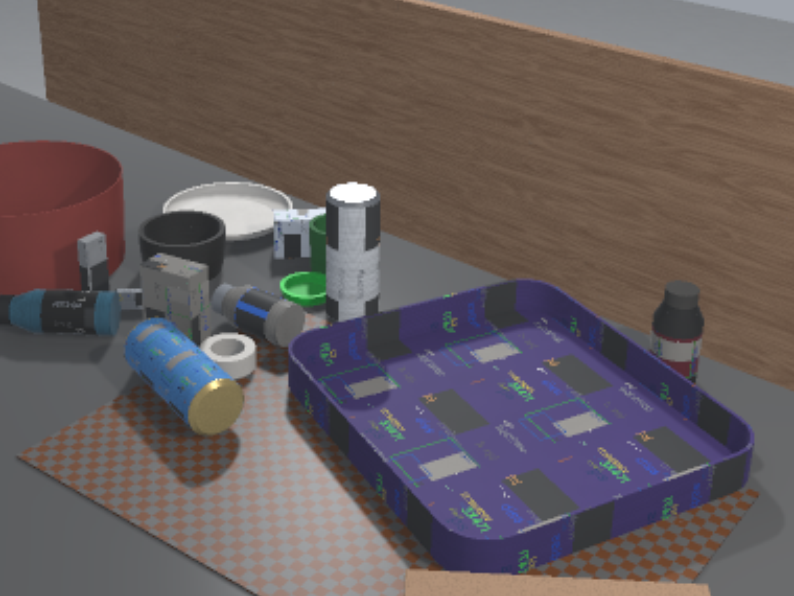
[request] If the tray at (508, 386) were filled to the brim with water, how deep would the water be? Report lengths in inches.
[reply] 1.3
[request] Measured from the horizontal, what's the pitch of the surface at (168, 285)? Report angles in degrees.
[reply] 89
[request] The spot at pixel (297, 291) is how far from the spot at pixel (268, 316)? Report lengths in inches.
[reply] 4.7
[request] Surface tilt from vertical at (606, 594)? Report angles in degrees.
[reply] 90
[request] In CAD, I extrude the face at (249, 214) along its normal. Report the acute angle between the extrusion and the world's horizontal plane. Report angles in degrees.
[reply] 90
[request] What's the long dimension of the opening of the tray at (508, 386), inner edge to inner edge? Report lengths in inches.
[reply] 12.7
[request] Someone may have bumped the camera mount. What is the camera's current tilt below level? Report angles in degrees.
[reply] 28
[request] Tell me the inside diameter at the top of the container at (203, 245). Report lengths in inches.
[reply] 3.2
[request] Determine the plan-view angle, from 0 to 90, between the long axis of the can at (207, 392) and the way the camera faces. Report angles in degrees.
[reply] 37
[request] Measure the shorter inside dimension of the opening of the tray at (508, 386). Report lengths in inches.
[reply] 11.2
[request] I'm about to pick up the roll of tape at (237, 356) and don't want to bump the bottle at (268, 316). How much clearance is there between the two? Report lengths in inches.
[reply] 0.6
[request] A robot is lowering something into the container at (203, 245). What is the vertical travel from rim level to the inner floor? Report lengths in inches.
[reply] 1.8
